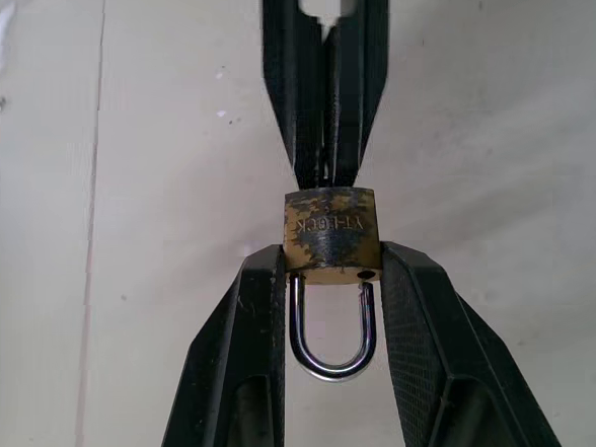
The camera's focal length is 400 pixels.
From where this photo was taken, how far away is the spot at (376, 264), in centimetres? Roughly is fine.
Around 9 centimetres.
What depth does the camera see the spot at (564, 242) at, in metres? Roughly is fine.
I'd say 0.13 metres.
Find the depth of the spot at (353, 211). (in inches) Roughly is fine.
Somewhere near 4 inches.
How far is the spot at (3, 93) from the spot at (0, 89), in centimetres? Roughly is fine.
Around 1 centimetre, point to point.
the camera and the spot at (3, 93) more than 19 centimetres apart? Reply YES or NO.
YES.
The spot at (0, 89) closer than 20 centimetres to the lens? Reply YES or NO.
NO.
